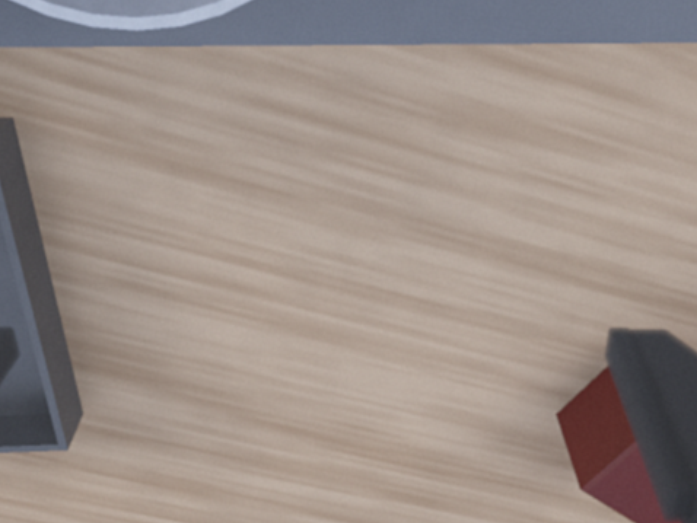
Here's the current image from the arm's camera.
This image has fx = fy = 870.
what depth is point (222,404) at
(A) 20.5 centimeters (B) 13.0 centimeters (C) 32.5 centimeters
(C) 32.5 centimeters
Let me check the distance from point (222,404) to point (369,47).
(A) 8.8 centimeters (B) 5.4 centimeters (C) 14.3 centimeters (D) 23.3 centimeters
(C) 14.3 centimeters
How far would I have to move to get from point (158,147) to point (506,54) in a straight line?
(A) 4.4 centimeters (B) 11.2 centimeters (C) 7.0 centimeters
(B) 11.2 centimeters
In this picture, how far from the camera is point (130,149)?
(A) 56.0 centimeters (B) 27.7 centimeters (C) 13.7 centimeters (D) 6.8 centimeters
(B) 27.7 centimeters
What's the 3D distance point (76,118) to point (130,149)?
1.8 centimeters
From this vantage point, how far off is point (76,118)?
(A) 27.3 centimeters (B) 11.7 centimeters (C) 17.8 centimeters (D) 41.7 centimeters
(A) 27.3 centimeters
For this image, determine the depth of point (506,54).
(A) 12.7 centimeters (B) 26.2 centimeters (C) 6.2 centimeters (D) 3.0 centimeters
(B) 26.2 centimeters
